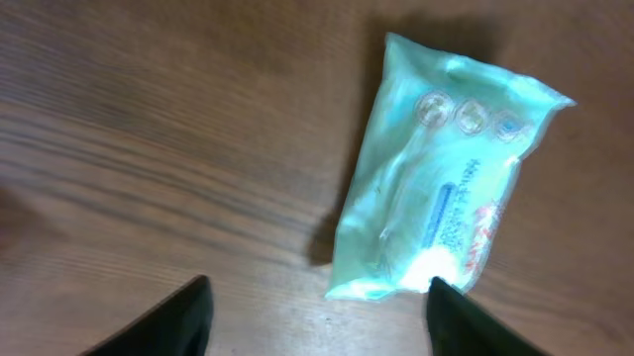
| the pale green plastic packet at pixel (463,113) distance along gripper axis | 6 cm |
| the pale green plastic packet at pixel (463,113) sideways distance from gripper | 6 cm to the right |
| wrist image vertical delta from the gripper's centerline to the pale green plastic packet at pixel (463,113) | 4 cm up |
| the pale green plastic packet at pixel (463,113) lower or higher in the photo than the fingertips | higher |
